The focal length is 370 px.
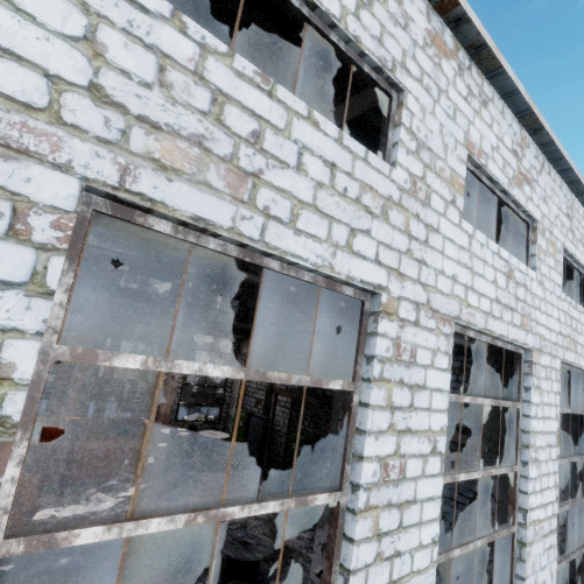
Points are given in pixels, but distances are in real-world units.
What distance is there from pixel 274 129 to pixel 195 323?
18846 mm

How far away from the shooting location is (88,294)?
58.5 feet

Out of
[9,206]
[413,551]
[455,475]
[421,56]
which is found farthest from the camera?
[455,475]

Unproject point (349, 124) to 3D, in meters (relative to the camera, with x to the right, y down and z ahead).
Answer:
(1.24, -3.60, 7.97)

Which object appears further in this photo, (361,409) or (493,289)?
(493,289)

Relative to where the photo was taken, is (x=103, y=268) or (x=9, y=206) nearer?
(x=9, y=206)

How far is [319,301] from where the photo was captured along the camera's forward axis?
197 inches

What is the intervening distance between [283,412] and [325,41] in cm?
1820

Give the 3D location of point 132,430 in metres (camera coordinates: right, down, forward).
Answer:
(-6.58, 5.75, 15.68)

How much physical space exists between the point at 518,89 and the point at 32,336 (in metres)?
7.47

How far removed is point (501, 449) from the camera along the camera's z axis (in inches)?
286

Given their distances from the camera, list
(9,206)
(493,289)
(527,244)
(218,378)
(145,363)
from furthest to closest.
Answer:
(218,378), (527,244), (493,289), (145,363), (9,206)

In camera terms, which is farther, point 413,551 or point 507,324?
point 507,324

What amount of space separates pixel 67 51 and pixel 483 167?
5.59 metres

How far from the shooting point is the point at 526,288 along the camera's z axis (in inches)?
262

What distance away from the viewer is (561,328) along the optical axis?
7.79m

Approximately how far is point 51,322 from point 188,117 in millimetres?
1663

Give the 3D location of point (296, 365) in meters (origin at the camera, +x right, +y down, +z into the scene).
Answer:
(0.28, 3.90, 19.79)

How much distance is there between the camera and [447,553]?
4868 millimetres

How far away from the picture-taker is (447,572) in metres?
11.5

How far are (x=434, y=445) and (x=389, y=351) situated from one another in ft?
4.86

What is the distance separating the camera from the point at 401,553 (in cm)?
403

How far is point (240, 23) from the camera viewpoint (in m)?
5.97
